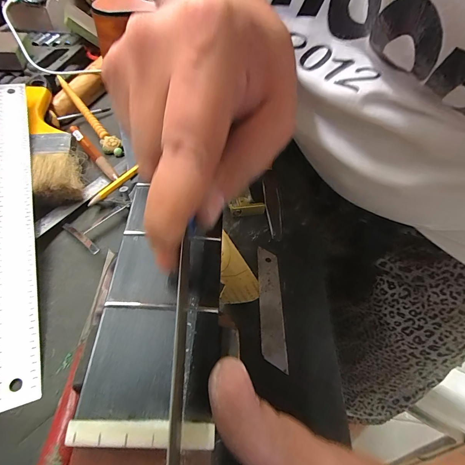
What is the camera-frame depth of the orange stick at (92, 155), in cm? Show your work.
Edges: (70, 127), (116, 179)
Actual span across the view ≈ 8.1 cm
Apparent span = √((116 − 70)² + (179 − 127)²) = 69 px
Focal length ≈ 290 px
Depth = focal length × actual span ÷ apparent span = 290 × 8.1 ÷ 69 = 34.0 cm
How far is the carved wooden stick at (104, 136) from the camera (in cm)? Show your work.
Edges: (56, 76), (121, 156)
Actual span across the view ≈ 13.4 cm
Apparent span = √((121 − 56)² + (156 − 76)²) = 103 px
Depth = focal length × actual span ÷ apparent span = 290 × 13.4 ÷ 103 = 37.7 cm
